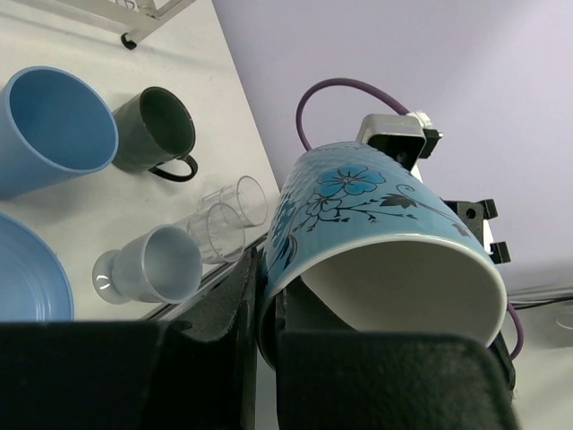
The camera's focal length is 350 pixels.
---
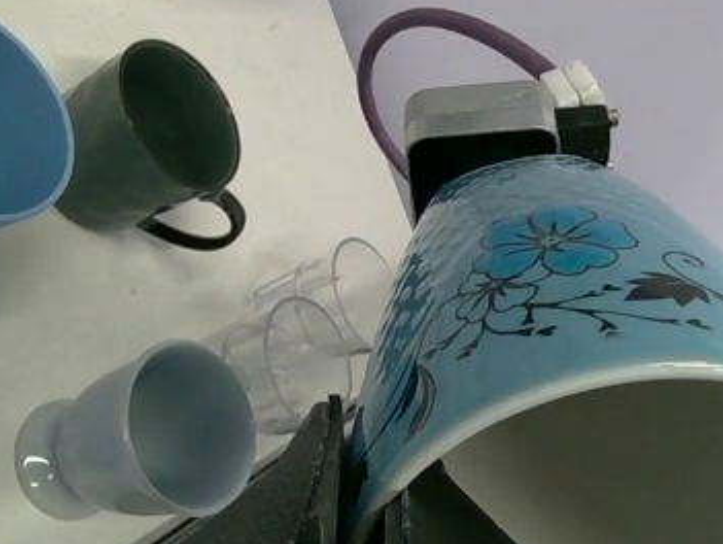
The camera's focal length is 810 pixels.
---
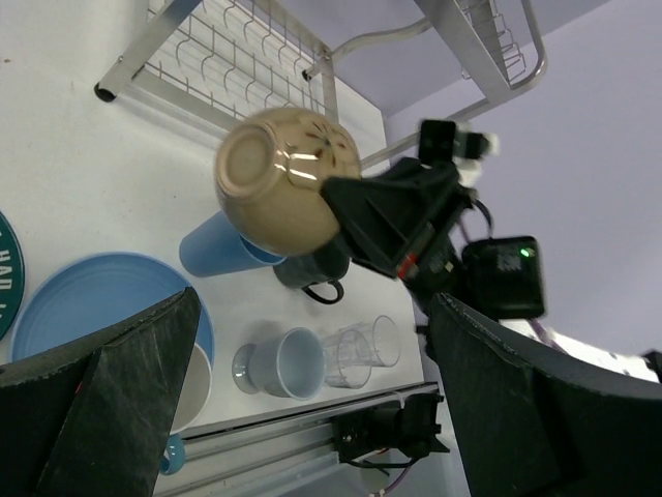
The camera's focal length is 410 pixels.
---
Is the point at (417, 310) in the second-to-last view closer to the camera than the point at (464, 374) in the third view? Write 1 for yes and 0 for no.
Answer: 0
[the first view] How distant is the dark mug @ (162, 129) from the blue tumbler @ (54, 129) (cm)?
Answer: 14.7cm
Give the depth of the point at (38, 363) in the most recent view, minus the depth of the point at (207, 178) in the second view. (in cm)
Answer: -40.4cm
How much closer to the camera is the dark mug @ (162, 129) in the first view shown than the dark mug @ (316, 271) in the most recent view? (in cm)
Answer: 11.9cm
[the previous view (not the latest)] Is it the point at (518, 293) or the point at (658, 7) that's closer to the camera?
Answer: the point at (518, 293)
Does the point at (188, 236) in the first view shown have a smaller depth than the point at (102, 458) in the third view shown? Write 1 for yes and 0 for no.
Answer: 0
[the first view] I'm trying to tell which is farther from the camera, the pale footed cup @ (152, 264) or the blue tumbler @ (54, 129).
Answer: the pale footed cup
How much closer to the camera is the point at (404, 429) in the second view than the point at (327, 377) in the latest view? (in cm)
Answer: 46.8cm
